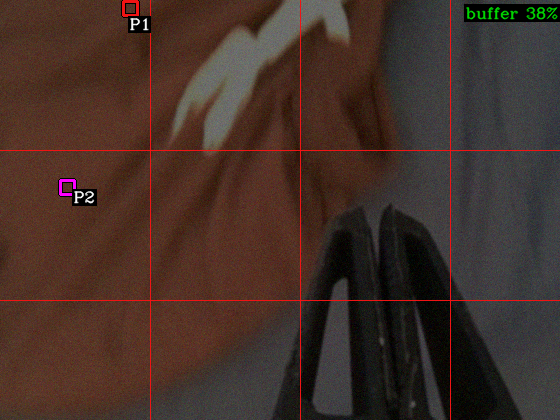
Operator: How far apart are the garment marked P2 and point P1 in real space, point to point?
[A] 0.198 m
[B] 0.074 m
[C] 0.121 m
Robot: [C] 0.121 m
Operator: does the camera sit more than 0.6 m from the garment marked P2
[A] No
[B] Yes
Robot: [A] No
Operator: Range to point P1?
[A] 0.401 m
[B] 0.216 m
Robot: [A] 0.401 m
